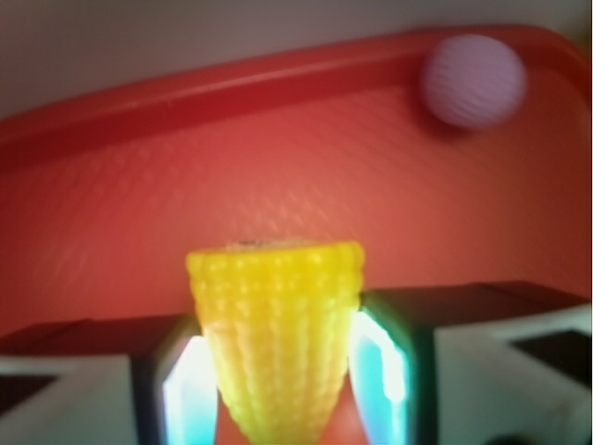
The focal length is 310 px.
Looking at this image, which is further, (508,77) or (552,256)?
(552,256)

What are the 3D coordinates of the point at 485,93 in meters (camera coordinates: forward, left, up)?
(0.121, -0.085, 0.056)

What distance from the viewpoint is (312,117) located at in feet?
0.49

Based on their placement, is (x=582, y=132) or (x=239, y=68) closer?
(x=239, y=68)

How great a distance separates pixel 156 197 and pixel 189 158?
0.02m

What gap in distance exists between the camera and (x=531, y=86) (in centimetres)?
16.1

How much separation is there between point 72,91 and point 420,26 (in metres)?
0.16

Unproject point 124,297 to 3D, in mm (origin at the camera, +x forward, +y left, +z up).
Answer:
(132, 69, -31)

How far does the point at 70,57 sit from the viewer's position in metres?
0.11

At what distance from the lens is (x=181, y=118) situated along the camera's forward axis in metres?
0.14

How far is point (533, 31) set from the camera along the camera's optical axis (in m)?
0.15

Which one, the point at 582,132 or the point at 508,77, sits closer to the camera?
the point at 508,77

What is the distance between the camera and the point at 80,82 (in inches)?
4.93

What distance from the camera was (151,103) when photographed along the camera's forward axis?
0.13 metres

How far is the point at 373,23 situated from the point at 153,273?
0.15 meters

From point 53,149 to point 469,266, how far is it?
20.5 cm

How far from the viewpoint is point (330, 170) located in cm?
14.6

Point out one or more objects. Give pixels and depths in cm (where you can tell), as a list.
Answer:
- small yellow toy corn cob (276, 339)
- pink dimpled ball (472, 81): 12.1 cm
